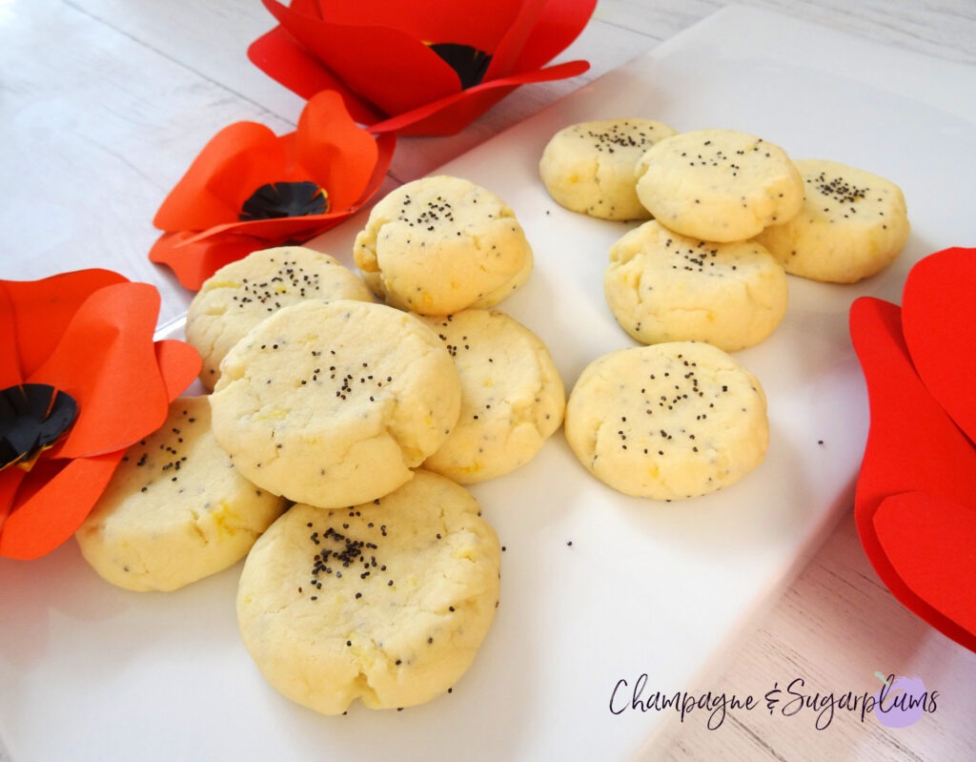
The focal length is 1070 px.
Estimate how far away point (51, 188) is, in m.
0.34
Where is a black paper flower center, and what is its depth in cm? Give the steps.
Position in the image: (285, 201)
Endpoints: (241, 207), (328, 195)
Apparent size = √((328 − 241)² + (207 − 195)²) = 88 px
True size ≈ 2.5 cm
Distance from the camera = focal length × true size / apparent size = 1070 × 2.5 / 88 = 30.4 cm
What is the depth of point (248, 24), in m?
0.42
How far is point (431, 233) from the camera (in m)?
0.26
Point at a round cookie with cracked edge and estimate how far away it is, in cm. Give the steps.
Position in the image: (372, 598)
Endpoints: (247, 648), (497, 544)
Apparent size = √((497 − 247)² + (648 − 544)²) = 271 px
True size ≈ 5.5 cm
Distance from the camera = focal length × true size / apparent size = 1070 × 5.5 / 271 = 21.7 cm
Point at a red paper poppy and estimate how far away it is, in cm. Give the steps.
Position in the image: (269, 190)
Endpoints: (150, 252), (392, 136)
Apparent size = √((392 − 150)² + (252 − 136)²) = 268 px
True size ≈ 7.6 cm
Distance from the camera = focal length × true size / apparent size = 1070 × 7.6 / 268 = 30.3 cm
